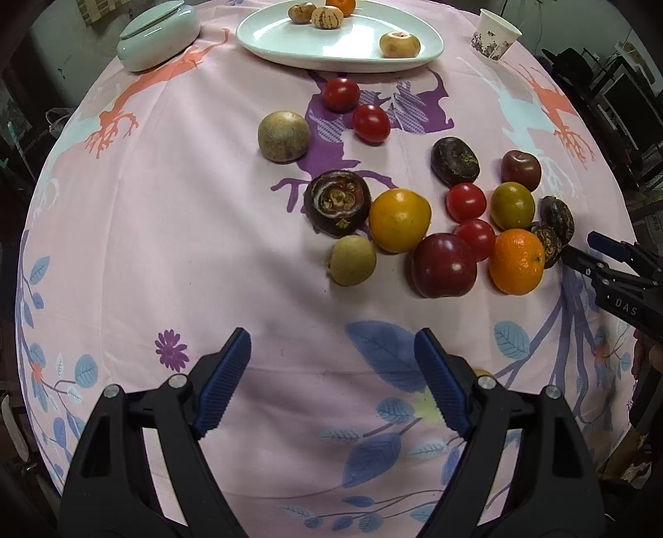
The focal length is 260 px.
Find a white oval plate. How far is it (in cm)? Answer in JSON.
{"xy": [332, 45], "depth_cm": 22.0}
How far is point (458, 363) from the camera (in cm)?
8.4
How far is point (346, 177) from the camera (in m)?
0.151
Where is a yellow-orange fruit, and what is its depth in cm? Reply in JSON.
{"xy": [400, 219], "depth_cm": 13.7}
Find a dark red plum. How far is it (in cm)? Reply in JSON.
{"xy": [444, 265], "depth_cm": 12.9}
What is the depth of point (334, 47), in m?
0.219
